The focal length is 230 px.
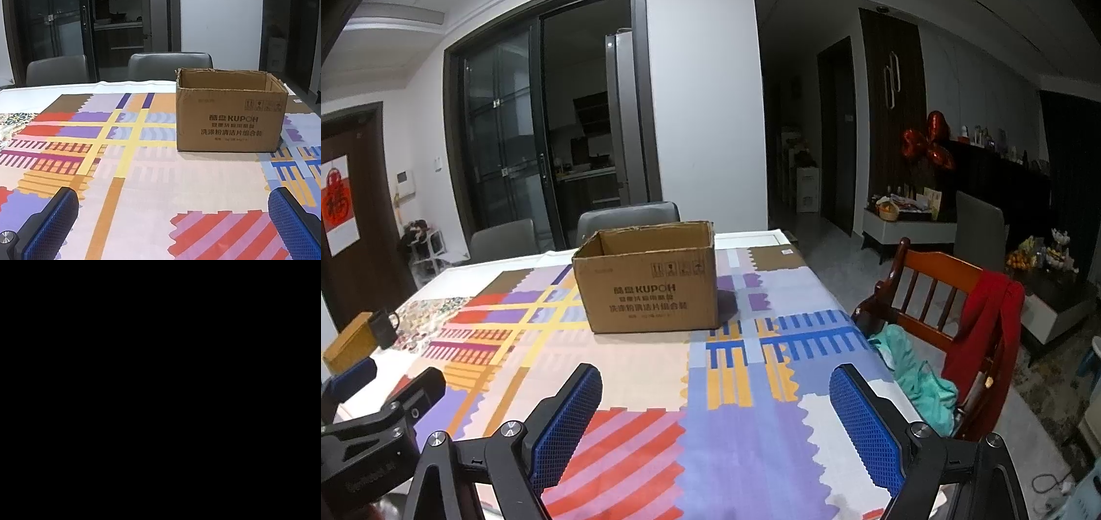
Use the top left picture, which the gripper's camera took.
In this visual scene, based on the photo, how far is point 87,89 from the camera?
92.4 cm

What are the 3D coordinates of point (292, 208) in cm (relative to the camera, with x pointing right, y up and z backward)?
(5.6, -3.4, -8.4)

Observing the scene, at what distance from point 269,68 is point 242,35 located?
2.343 m

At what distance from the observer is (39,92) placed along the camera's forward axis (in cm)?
94.7

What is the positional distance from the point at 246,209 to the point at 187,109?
0.733 feet

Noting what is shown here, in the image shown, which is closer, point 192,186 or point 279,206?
point 279,206

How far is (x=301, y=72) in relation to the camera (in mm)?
2809

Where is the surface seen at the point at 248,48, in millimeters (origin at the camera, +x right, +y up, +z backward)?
(638, 599, -1523)

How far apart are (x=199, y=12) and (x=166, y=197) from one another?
4.658 feet

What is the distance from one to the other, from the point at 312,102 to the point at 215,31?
176.9 cm

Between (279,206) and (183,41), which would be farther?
(183,41)

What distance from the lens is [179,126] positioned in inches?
18.95

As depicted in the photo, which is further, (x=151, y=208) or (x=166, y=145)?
(x=166, y=145)

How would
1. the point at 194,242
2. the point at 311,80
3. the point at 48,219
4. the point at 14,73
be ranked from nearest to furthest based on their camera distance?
the point at 48,219 → the point at 194,242 → the point at 14,73 → the point at 311,80

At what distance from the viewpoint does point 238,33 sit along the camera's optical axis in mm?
1477

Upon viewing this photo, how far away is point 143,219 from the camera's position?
0.360 meters

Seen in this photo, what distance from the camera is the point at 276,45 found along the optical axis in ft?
10.576

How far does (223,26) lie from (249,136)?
1268 mm

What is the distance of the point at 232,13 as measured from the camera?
141.0cm

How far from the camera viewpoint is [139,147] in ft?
1.774

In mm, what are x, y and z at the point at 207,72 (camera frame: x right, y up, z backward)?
(117, 143, -553)

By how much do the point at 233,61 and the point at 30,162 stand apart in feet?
4.944

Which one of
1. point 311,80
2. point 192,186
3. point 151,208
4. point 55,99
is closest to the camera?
point 151,208
